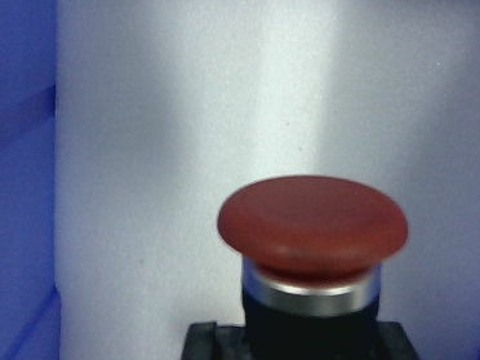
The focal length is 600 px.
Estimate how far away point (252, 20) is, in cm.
20.8
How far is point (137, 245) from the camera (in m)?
0.231
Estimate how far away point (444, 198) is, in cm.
22.2
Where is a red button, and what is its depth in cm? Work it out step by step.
Location: (306, 227)
Opposite edges: (218, 229), (407, 229)
Size in the image = 407 - 218 = 189 px
Physical size ≈ 4.0 cm
Distance = focal length * physical size / size in the image = 600 * 4.0 / 189 = 12.7 cm
